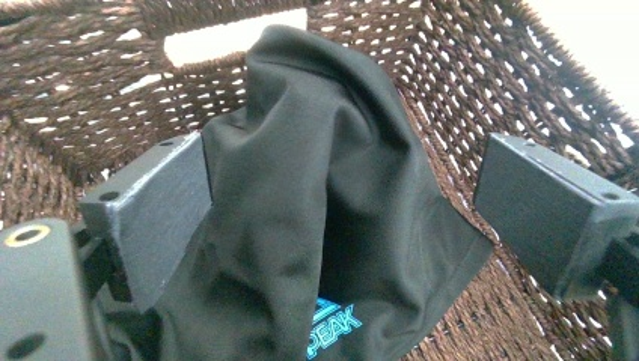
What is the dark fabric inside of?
The dark fabric is in a brown woven basket.

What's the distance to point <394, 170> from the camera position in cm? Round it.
approx. 14 cm

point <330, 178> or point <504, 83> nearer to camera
point <330, 178>

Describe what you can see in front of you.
A piece of dark cloth is bunched up between my two gripper jaws, with some bright blue printing, including the letters 'PEAK', near its lower part. Around it is a brown woven basket with an opening in its far side. Bright, pale areas are visible beyond the rim.

